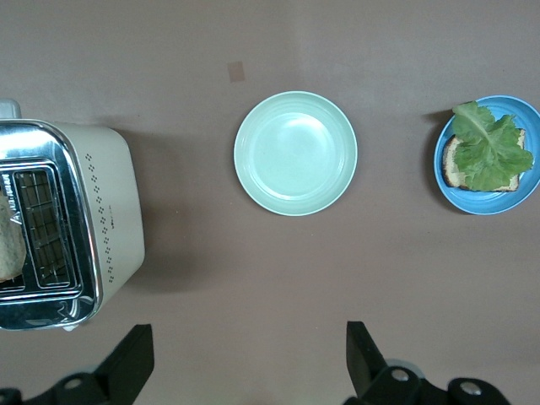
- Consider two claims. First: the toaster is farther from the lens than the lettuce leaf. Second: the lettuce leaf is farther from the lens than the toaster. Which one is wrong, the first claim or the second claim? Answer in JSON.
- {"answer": "the first claim"}
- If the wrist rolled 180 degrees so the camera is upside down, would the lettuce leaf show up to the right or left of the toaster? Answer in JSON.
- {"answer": "left"}
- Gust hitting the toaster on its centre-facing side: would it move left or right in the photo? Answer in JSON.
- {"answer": "left"}
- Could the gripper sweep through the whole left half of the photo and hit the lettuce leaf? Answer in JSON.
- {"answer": "no"}
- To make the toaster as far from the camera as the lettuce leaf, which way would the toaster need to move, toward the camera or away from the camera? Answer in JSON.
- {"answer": "away from the camera"}
